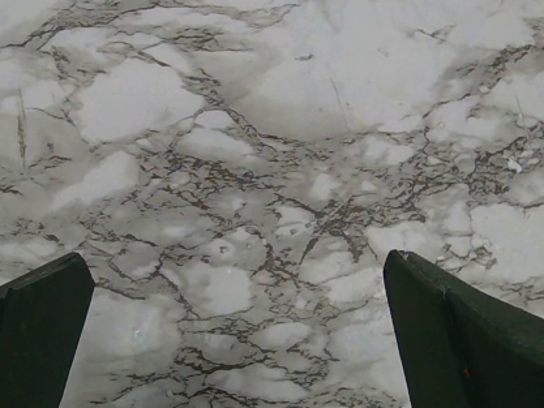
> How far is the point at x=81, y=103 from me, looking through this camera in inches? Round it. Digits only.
9
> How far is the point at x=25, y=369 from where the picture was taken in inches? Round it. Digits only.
4
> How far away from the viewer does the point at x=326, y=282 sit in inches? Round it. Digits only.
9
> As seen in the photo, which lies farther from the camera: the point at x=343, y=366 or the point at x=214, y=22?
point at x=214, y=22
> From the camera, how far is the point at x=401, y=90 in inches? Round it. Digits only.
11
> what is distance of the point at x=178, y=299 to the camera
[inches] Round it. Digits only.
8
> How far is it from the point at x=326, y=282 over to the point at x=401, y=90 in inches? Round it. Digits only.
5
